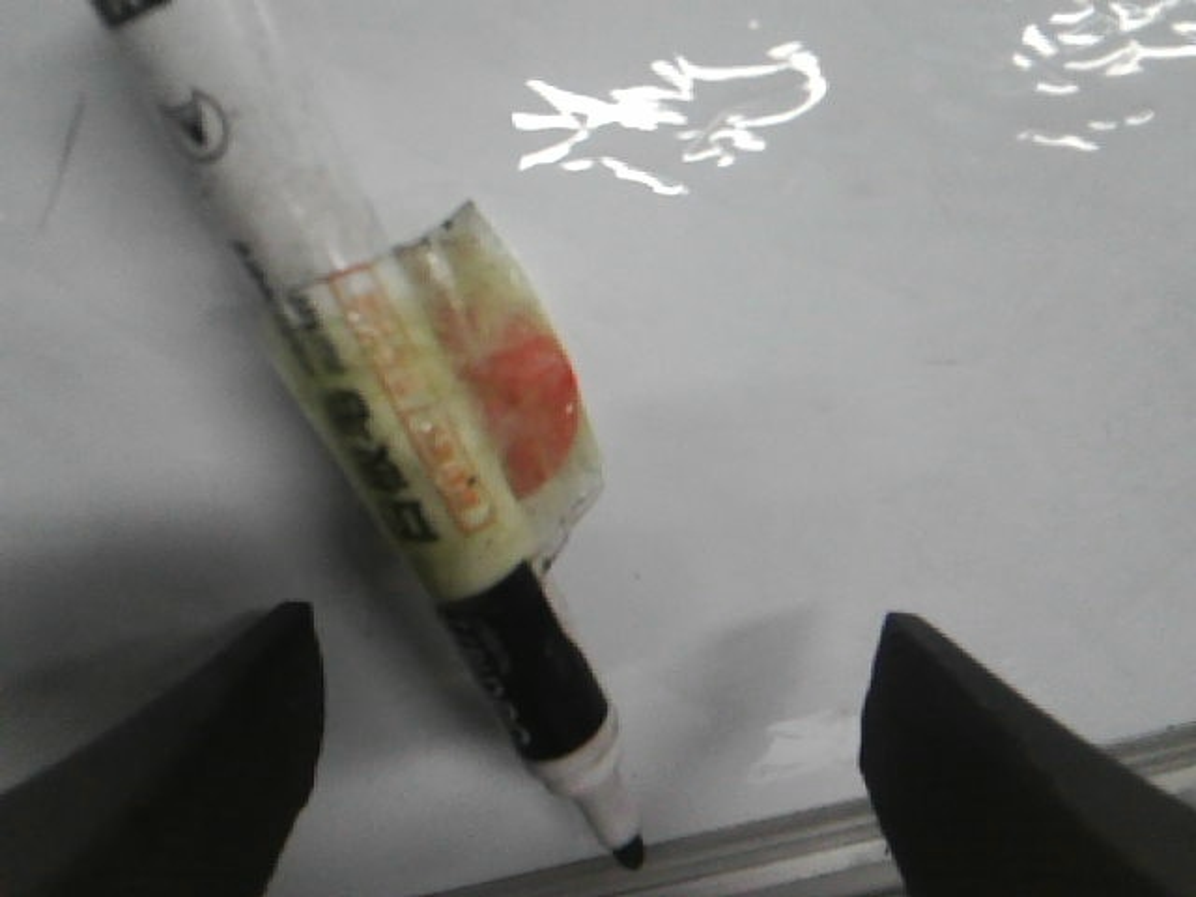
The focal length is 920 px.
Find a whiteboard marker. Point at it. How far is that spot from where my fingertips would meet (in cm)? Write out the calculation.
Where the fingertips would meet: pixel (595, 673), depth ≈ 11.6 cm
Whiteboard marker: pixel (421, 359), depth ≈ 10.2 cm
Forward = object depth − fingertip depth = 10.2 − 11.6 = -1.4 cm
Right of the fingertips ≈ -1.9 cm
Down from the fingertips ≈ -3.9 cm
Straight-line distance = √(forward² + right² + down²) = √((-1.4)² + (-1.9)² + (-3.9)²) = 4.6 cm
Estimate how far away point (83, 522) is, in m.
0.12
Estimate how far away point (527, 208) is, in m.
0.12
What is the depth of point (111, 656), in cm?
13.1
